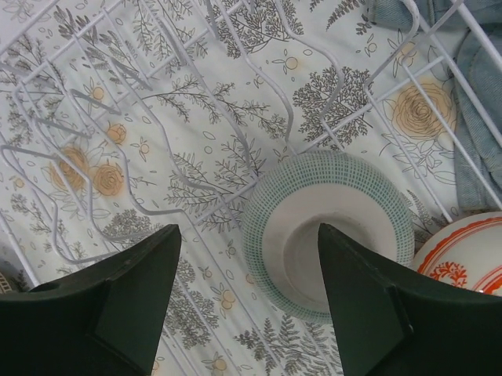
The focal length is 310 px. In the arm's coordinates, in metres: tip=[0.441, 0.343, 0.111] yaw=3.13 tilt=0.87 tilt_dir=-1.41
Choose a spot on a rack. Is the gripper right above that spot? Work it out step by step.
Rack: pixel (51, 128)
Spot straight below the gripper: (254, 226)
Error right in the picture: about -0.198 m
Error up in the picture: about 0.073 m
Picture right, in the arm's axes = (cos(yaw), sin(yaw)) = (cos(3.13), sin(3.13)) = (-1.000, 0.012)
Picture up, in the arm's axes = (-sin(yaw), cos(yaw)) = (-0.012, -1.000)
Move = error right * picture right + error up * picture up = -0.198 * (-1.000, 0.012) + 0.073 * (-0.012, -1.000) = (0.197, -0.075) m
Goal = tip + move = (0.441, 0.343) + (0.197, -0.075) = (0.638, 0.268) m
Distance to move = sqrt(0.197^2 + (-0.075)^2) = 0.211 m
Lined up (within 0.02 m)? 0.211 >= 0.02, so no
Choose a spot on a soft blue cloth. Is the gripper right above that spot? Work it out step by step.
Soft blue cloth: pixel (384, 12)
Spot straight below the gripper: (254, 226)
Error right in the picture: about 0.076 m
Error up in the picture: about 0.137 m
Picture right, in the arm's axes = (cos(yaw), sin(yaw)) = (cos(3.13), sin(3.13)) = (-1.000, 0.012)
Picture up, in the arm's axes = (-sin(yaw), cos(yaw)) = (-0.012, -1.000)
Move = error right * picture right + error up * picture up = 0.076 * (-1.000, 0.012) + 0.137 * (-0.012, -1.000) = (-0.078, -0.136) m
Goal = tip + move = (0.441, 0.343) + (-0.078, -0.136) = (0.363, 0.207) m
Distance to move = sqrt((-0.078)^2 + (-0.136)^2) = 0.157 m
Lined up (within 0.02 m)? 0.157 >= 0.02, so no
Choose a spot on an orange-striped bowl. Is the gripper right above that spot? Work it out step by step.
Orange-striped bowl: pixel (463, 256)
Spot straight below the gripper: (254, 226)
Error right in the picture: about 0.113 m
Error up in the picture: about -0.018 m
Picture right, in the arm's axes = (cos(yaw), sin(yaw)) = (cos(3.13), sin(3.13)) = (-1.000, 0.012)
Picture up, in the arm's axes = (-sin(yaw), cos(yaw)) = (-0.012, -1.000)
Move = error right * picture right + error up * picture up = 0.113 * (-1.000, 0.012) + (-0.018) * (-0.012, -1.000) = (-0.113, 0.019) m
Goal = tip + move = (0.441, 0.343) + (-0.113, 0.019) = (0.328, 0.362) m
Distance to move = sqrt((-0.113)^2 + 0.019^2) = 0.115 m
Lined up (within 0.02 m)? 0.115 >= 0.02, so no
